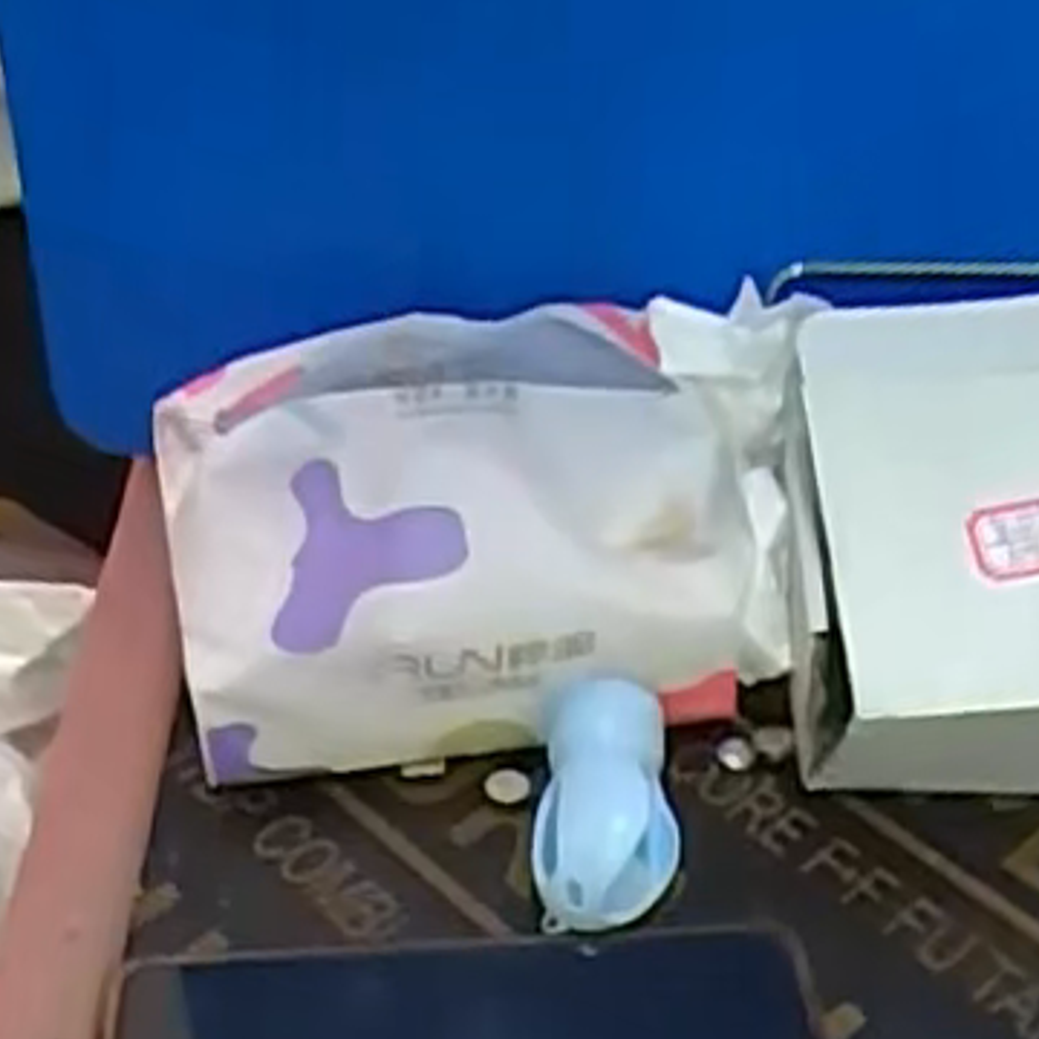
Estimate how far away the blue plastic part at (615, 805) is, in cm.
44.4
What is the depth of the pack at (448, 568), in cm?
46.8
